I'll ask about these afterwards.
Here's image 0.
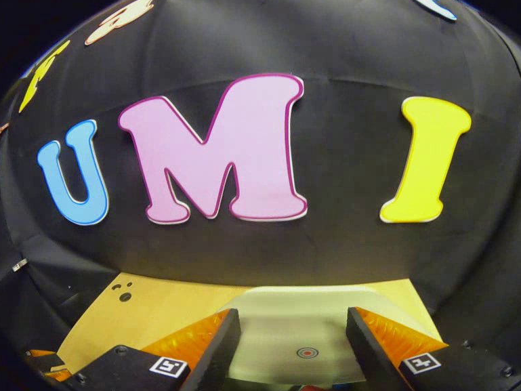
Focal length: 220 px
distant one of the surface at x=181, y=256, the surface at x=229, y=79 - The surface at x=181, y=256.
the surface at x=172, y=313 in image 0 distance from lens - 53.8 cm.
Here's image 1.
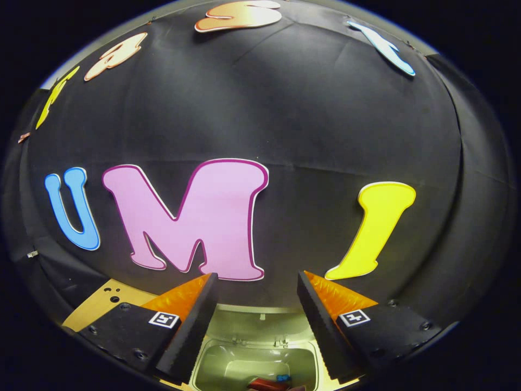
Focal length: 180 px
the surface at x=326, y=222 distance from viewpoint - 30.1 cm.
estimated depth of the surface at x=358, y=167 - 26.5 cm.
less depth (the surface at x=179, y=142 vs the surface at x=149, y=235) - The surface at x=179, y=142.
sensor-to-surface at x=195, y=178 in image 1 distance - 27.2 cm.
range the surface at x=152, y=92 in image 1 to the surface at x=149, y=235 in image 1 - 33.2 cm.
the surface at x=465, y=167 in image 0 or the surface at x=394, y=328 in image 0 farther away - The surface at x=465, y=167 in image 0.
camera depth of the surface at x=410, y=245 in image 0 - 42.0 cm.
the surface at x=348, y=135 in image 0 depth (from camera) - 32.4 cm.
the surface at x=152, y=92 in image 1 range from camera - 21.8 cm.
